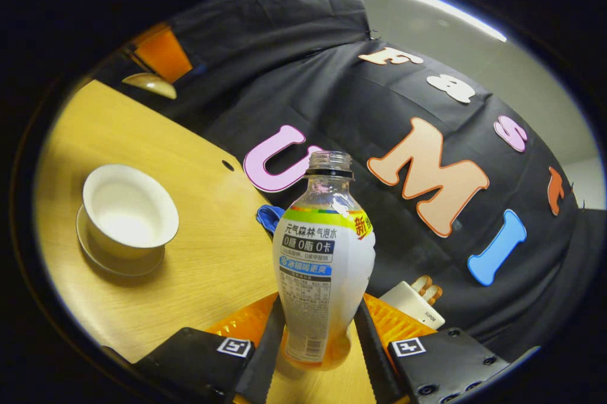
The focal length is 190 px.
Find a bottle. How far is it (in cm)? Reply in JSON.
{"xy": [323, 245], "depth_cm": 9.1}
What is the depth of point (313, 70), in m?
0.736
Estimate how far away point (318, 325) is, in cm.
10.3
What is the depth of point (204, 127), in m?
0.724
